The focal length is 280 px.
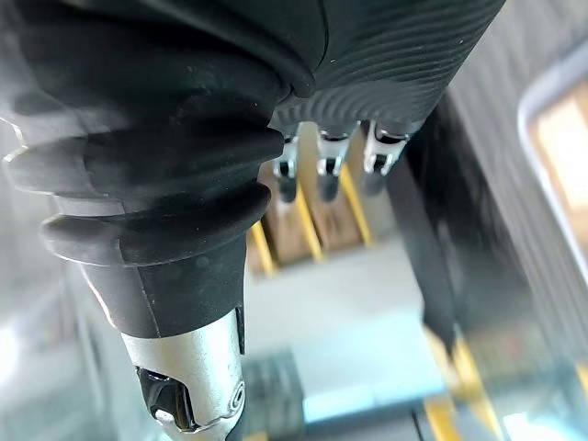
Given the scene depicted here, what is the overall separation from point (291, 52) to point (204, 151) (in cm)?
3.3

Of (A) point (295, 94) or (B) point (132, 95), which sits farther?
(A) point (295, 94)

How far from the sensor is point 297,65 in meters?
0.068

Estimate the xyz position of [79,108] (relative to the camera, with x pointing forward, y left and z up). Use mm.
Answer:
(48, 35, 21)

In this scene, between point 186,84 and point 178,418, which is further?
point 178,418

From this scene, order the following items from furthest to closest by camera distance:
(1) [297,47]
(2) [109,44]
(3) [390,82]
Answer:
(3) [390,82] > (1) [297,47] > (2) [109,44]

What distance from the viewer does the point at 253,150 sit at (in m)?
0.063

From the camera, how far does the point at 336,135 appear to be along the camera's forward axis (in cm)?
15.6

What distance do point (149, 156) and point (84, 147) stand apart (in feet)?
0.039

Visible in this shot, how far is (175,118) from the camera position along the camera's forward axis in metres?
0.052

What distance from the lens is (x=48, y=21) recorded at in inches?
1.51

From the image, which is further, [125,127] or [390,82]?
[390,82]

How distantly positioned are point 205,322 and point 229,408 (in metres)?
0.032

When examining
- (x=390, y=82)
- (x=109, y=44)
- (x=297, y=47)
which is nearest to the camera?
(x=109, y=44)

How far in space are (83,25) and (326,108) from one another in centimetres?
8.3

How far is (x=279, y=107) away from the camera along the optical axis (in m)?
0.084

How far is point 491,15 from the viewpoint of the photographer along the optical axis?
7.8cm

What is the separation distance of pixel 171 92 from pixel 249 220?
0.105 feet

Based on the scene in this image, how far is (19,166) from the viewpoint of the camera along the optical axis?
5.3 cm

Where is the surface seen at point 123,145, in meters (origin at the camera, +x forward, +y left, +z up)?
(0.050, 0.029, 0.015)

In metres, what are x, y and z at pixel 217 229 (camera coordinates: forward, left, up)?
(0.063, 0.016, 0.000)

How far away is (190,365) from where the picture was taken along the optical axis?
7.5cm
